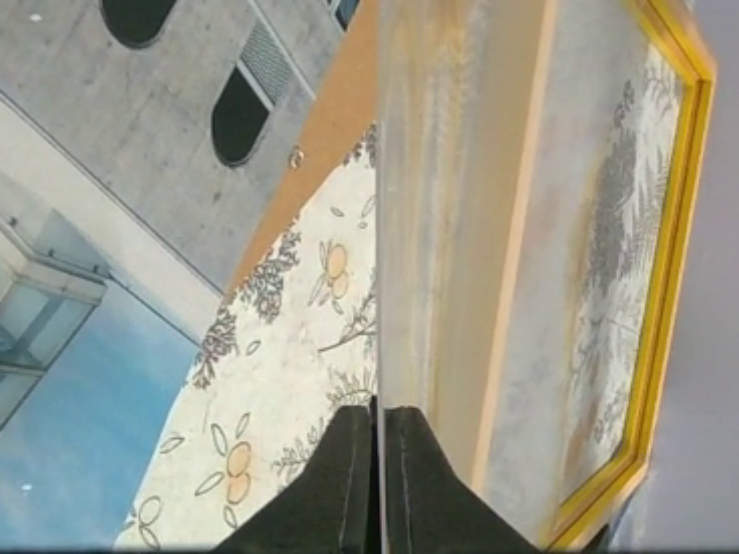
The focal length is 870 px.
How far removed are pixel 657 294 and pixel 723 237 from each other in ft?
0.41

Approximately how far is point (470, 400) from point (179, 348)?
6.70 inches

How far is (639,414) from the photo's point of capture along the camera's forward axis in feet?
2.28

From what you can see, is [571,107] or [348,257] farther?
[571,107]

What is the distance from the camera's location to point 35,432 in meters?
0.15

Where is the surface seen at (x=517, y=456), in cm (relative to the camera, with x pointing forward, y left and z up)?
(42.6, -7.4, -9.0)

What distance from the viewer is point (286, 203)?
0.20 metres

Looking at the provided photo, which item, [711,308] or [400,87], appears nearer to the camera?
[400,87]

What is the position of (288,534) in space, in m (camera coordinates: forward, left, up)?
(0.086, 0.008, -0.026)

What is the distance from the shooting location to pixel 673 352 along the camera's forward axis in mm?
813

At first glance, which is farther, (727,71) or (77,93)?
(727,71)

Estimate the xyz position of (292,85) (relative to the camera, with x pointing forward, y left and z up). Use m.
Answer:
(0.199, 0.017, 0.044)

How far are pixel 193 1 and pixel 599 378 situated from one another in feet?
1.52

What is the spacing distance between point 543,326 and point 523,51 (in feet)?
0.54

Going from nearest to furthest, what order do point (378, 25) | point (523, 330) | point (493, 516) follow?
point (493, 516) → point (378, 25) → point (523, 330)

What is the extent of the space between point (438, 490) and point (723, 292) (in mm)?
744

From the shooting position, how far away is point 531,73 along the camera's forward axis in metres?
0.31

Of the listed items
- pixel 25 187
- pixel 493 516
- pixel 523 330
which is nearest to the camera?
pixel 493 516

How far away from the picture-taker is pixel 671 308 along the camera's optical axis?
0.69 m

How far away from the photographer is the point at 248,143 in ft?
0.62

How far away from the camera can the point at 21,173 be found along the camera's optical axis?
0.14m

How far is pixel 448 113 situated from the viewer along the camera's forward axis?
28.4 cm

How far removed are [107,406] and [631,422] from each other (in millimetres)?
597
